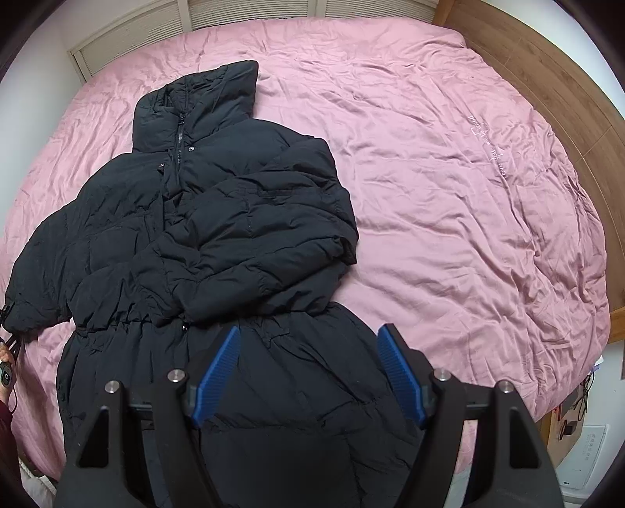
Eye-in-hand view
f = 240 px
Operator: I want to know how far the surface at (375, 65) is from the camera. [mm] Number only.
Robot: 547
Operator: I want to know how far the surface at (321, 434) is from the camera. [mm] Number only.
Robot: 228
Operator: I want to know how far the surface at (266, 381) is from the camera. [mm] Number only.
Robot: 236
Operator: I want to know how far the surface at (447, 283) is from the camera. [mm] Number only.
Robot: 349
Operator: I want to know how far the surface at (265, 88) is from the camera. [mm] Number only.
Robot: 470
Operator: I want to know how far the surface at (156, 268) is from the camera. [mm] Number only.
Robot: 275
